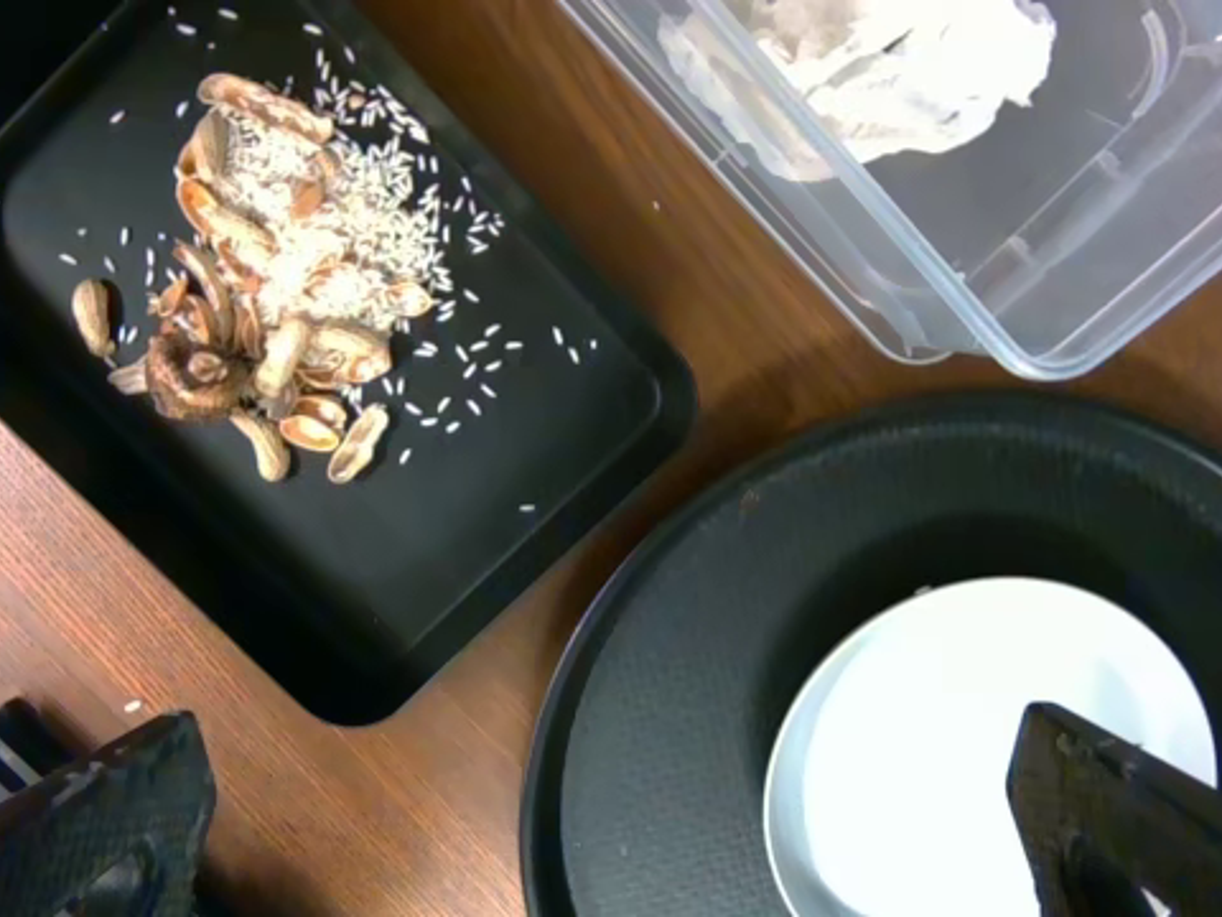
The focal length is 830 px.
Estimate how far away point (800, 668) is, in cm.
34.6
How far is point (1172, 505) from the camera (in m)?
0.340
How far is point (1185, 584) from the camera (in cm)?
34.7
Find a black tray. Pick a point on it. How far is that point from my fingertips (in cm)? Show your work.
Where the fingertips would meet: at (610, 752), depth ≈ 9.5 cm
Black tray: at (352, 576), depth ≈ 33.5 cm
Ahead = object depth − fingertip depth = 33.5 − 9.5 = 24.0 cm
Right of the fingertips ≈ -10.7 cm
Down from the fingertips ≈ 1.4 cm
Total distance = √(ahead² + right² + down²) = √(24.0² + (-10.7)² + 1.4²) = 26.3 cm
